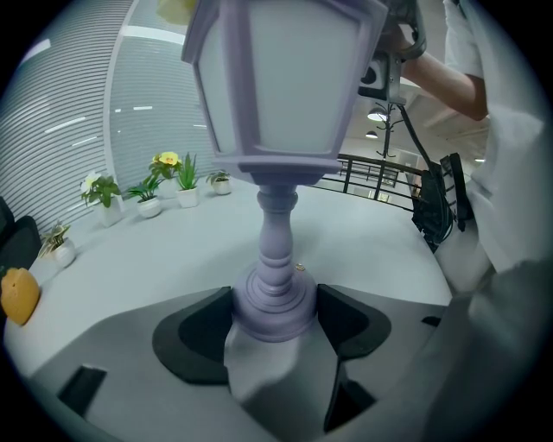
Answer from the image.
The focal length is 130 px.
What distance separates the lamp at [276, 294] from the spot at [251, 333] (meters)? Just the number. 0.036
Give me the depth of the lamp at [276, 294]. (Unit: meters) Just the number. 0.076
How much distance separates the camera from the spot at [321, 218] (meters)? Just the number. 0.259
